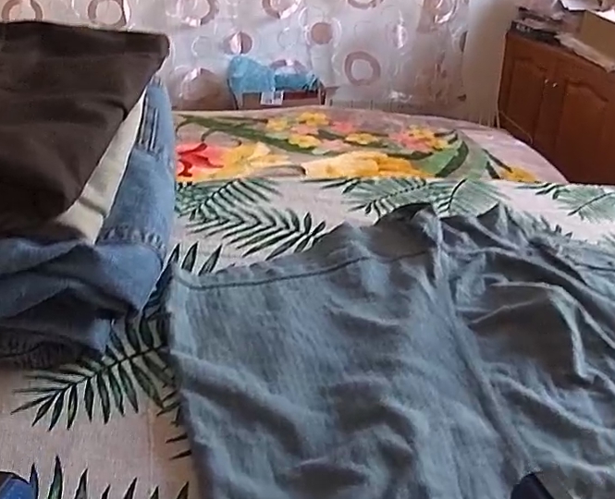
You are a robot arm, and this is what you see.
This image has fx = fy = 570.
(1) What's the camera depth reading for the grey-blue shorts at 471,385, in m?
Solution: 0.274 meters
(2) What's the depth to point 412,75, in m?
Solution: 2.222 meters
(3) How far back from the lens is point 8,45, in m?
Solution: 0.340 meters
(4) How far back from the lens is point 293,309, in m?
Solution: 0.321 meters
